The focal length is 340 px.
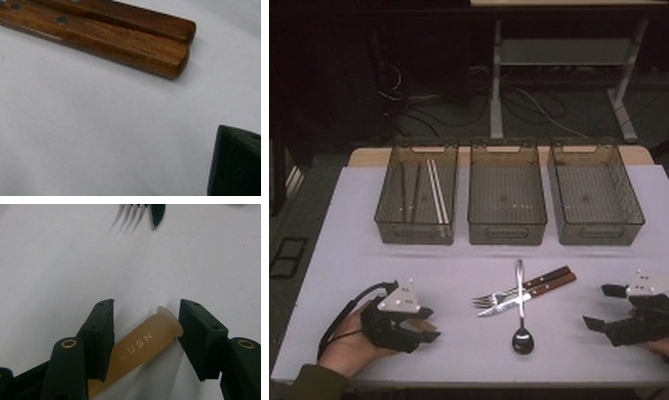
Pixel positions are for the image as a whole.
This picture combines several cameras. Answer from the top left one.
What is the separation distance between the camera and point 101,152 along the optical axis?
0.130 m

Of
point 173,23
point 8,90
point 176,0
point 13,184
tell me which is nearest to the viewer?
point 13,184

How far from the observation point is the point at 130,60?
15.6 cm

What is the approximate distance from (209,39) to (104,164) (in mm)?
85

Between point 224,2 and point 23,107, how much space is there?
0.395 ft

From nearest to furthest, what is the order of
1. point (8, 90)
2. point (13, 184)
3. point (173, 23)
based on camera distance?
point (13, 184), point (8, 90), point (173, 23)

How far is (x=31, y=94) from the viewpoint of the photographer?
0.144 meters

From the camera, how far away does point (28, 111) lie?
13.8 cm

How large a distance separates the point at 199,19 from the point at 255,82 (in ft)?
0.148

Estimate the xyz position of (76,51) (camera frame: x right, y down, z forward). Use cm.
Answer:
(-2.6, -2.2, 16.3)

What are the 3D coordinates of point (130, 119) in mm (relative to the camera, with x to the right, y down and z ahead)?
(-1, 9, 141)

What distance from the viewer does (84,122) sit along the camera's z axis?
13.8cm

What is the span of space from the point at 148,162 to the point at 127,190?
1.4 cm

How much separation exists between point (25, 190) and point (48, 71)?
0.194 ft

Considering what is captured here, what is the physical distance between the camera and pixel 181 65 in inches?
6.03

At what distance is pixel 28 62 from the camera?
0.156 m

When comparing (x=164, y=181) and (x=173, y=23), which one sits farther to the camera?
(x=173, y=23)

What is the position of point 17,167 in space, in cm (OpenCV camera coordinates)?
(-4.3, 2.7, 12.2)

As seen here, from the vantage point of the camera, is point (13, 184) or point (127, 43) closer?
point (13, 184)

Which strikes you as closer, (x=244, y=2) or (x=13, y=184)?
(x=13, y=184)

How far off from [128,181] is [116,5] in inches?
3.53

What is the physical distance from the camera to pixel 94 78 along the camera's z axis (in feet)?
0.503

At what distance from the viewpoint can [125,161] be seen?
0.422 ft
